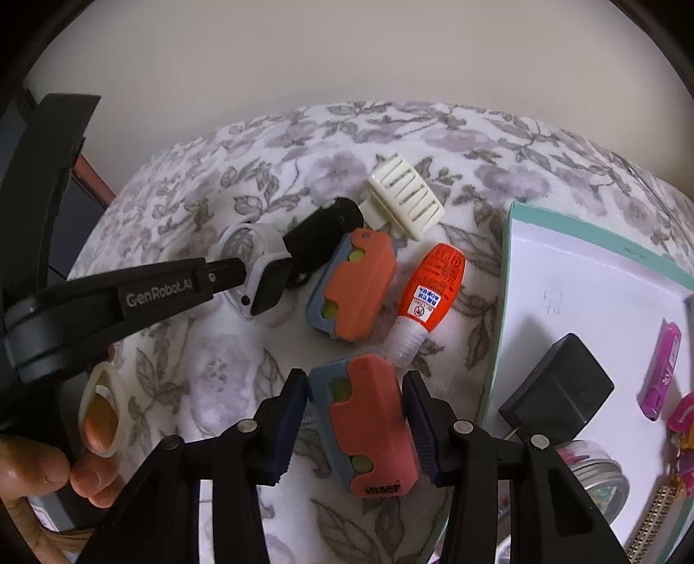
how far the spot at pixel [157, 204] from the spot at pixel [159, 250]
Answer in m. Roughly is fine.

around 0.14 metres

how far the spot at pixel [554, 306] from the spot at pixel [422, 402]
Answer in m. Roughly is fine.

around 0.11 metres

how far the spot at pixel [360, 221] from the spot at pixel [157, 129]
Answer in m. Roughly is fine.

around 0.72 metres

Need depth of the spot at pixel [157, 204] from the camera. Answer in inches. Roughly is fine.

around 13 inches

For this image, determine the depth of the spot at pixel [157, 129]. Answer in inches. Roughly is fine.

around 18 inches

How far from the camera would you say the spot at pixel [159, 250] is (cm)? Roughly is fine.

around 26 centimetres

